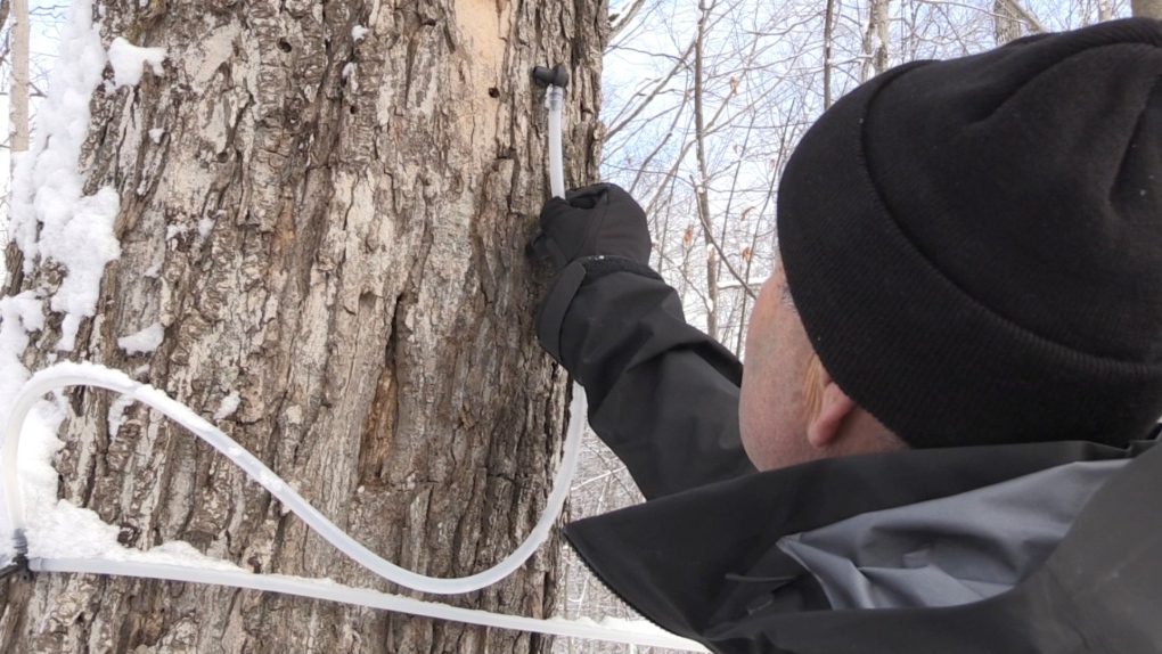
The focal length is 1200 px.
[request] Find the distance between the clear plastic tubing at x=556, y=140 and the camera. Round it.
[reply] 119 centimeters
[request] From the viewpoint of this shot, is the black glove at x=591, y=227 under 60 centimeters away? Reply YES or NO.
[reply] NO
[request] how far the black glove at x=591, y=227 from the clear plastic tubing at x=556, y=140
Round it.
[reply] 10 centimeters
